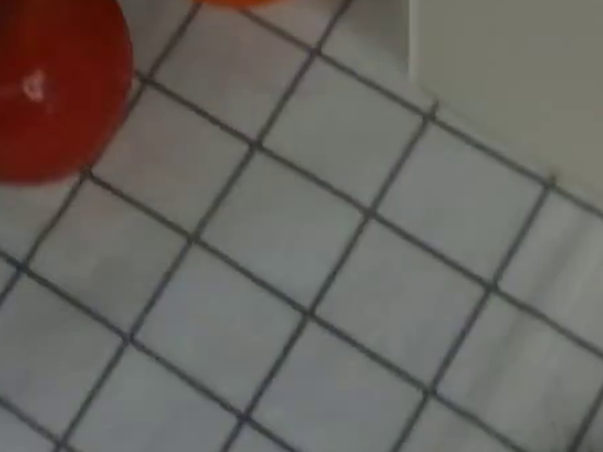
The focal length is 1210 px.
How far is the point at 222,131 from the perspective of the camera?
433mm

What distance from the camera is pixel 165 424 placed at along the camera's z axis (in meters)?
0.401

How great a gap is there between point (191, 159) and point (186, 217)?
0.022 m

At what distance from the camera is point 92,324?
1.370ft

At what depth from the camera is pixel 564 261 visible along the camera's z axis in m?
0.397

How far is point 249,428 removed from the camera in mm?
396

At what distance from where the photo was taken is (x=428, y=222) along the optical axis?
409 mm

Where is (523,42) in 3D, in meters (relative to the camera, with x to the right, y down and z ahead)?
(0.057, -0.047, 0.313)

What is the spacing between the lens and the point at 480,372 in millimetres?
389

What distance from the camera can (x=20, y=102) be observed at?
0.371 meters

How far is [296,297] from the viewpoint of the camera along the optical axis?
40.8cm

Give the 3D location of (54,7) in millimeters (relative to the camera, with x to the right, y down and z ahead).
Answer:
(-77, -68, 378)

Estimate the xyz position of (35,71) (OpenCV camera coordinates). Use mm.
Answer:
(-81, -47, 372)

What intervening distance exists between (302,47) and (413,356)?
12.1 cm

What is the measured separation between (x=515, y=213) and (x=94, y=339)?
14.9cm

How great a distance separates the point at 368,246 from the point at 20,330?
0.125 m

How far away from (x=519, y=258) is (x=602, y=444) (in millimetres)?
66

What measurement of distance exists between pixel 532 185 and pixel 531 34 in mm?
109
